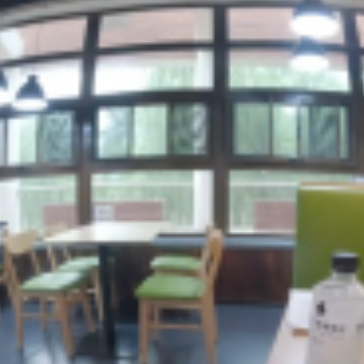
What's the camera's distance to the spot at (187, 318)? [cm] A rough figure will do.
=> 268
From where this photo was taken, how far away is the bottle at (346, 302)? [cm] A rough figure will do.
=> 32
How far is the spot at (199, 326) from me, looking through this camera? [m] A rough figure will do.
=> 2.47
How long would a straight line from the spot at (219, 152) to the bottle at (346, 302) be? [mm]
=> 2924
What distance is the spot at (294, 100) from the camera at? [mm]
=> 3108
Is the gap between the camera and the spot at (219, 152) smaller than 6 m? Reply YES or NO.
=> YES
